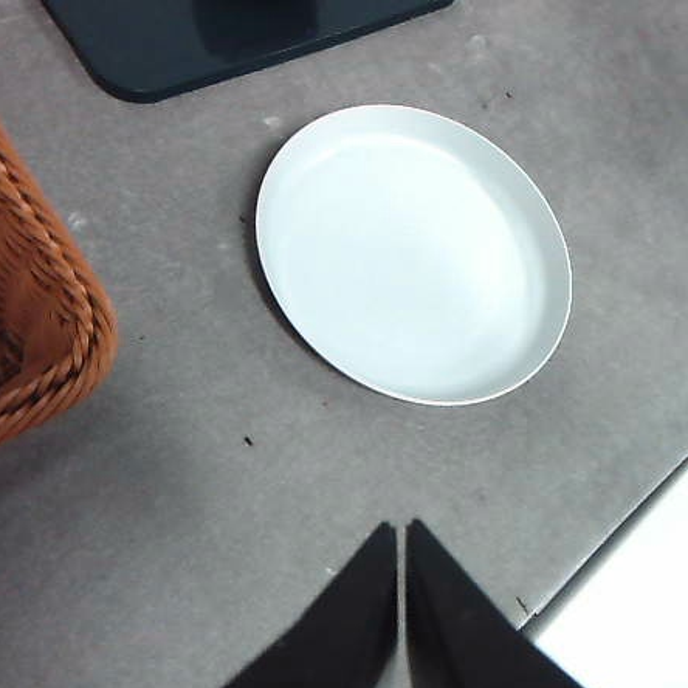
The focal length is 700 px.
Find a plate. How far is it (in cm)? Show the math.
Pixel: (414, 250)
Edge pixels: (293, 135), (533, 375)
Apparent span = √((533 − 293)² + (375 − 135)²) = 339 px
Actual span ≈ 18.8 cm
Distance from the camera = focal length × actual span / apparent span = 700 × 18.8 / 339 = 38.8 cm
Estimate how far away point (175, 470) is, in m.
0.322
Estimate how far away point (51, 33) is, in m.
0.378
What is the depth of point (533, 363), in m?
0.397
